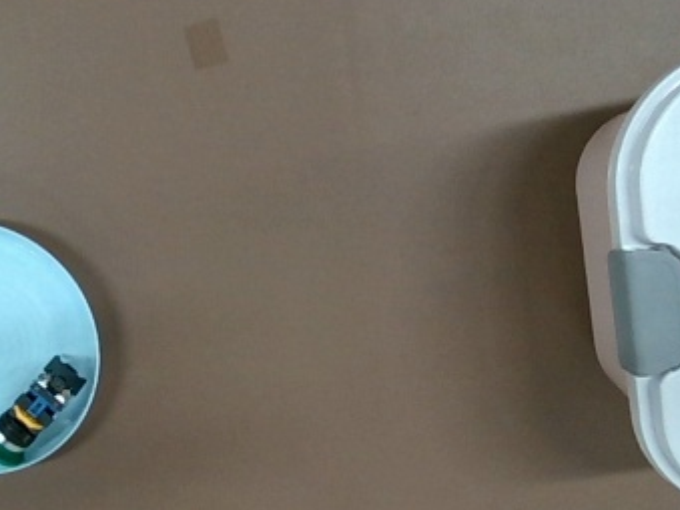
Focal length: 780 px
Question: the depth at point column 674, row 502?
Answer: ~58 cm.

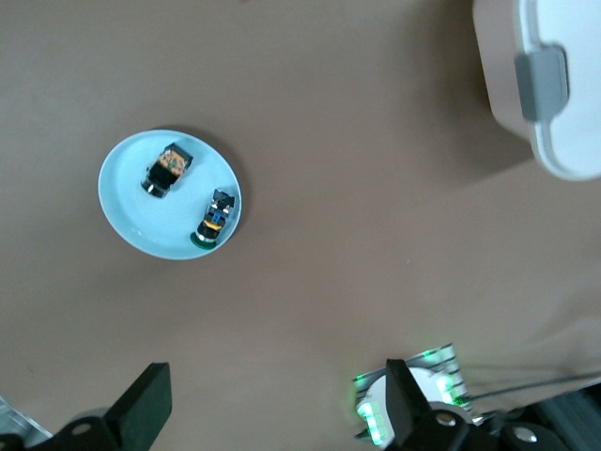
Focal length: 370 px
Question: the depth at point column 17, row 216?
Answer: ~50 cm.

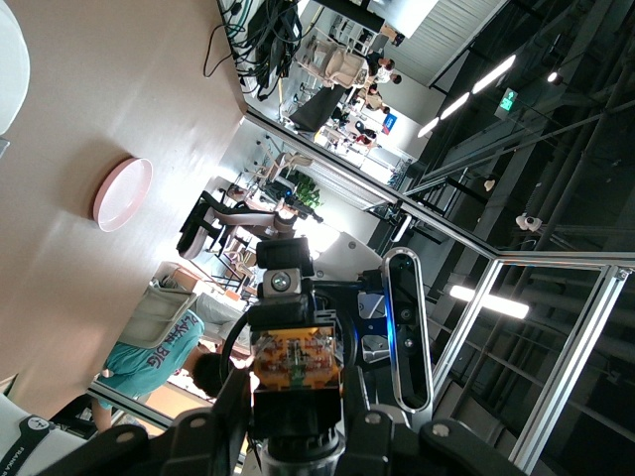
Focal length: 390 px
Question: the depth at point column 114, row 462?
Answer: ~10 cm.

